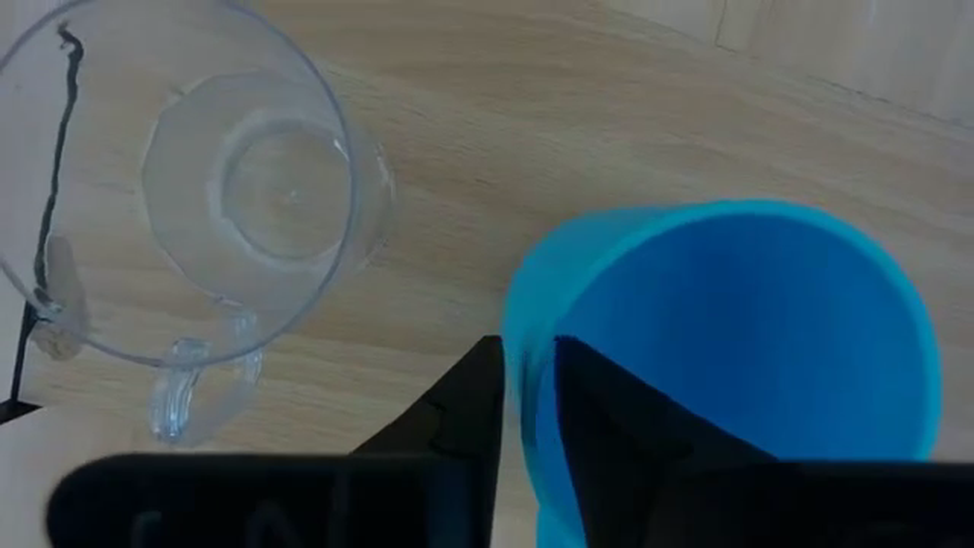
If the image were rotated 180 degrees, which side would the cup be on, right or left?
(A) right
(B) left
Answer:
A
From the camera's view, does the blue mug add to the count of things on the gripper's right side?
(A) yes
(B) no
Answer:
A
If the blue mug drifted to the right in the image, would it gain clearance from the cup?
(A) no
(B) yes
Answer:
B
